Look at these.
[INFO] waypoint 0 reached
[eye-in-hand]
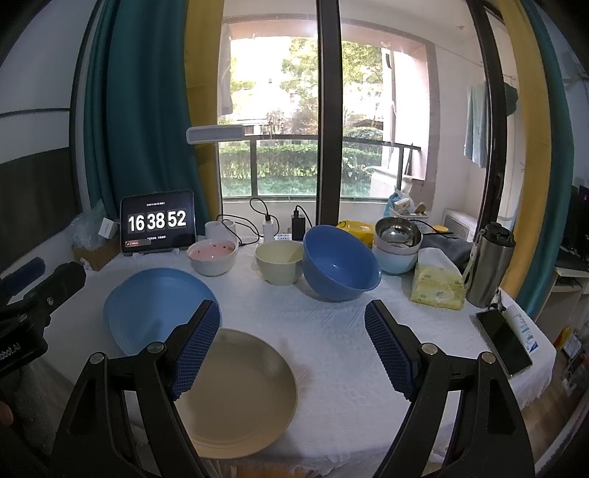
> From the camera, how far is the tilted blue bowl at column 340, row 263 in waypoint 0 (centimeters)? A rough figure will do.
Close to 48 centimetres.
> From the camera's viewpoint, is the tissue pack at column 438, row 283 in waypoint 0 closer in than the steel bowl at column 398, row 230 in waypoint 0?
yes
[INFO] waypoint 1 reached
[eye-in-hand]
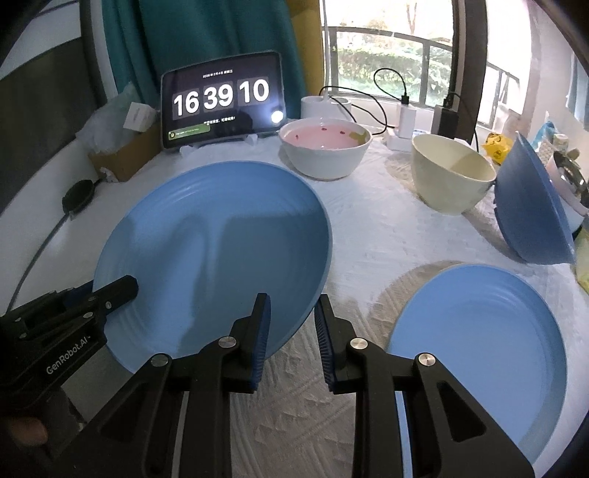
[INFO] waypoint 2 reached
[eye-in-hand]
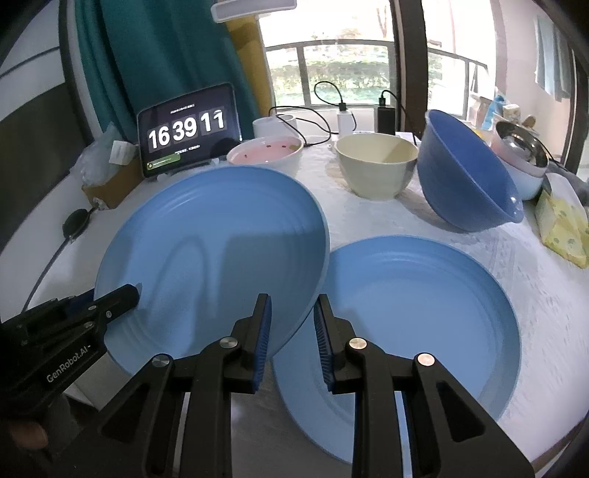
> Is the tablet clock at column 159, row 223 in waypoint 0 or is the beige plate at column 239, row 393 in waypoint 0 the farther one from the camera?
The farther one is the tablet clock.
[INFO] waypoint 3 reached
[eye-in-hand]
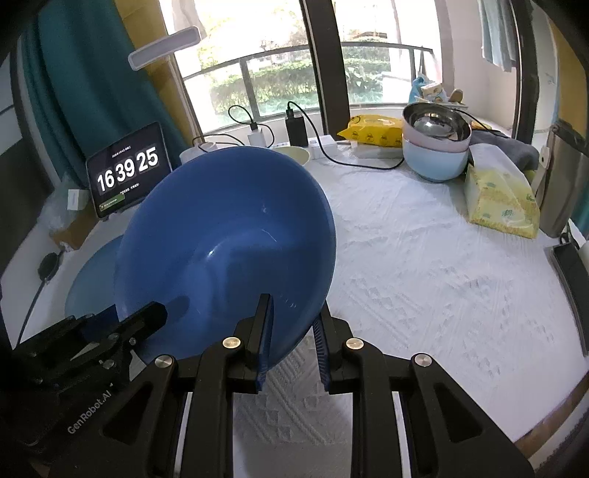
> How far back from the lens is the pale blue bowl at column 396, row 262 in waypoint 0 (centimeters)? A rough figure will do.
47 centimetres.
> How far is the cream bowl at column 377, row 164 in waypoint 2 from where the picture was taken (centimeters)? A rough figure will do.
About 24 centimetres.
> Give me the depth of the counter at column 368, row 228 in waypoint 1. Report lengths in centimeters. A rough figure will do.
Maybe 23 centimetres.
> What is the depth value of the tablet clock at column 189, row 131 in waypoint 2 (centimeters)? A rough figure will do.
Roughly 43 centimetres.
